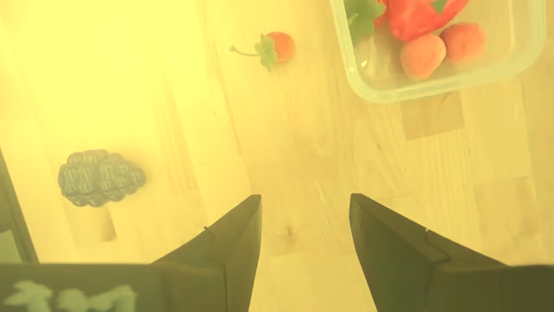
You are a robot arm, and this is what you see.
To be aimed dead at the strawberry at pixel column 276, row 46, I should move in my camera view up.
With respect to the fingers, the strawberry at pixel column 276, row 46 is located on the left.
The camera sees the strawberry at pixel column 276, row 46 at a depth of 8.5 inches.
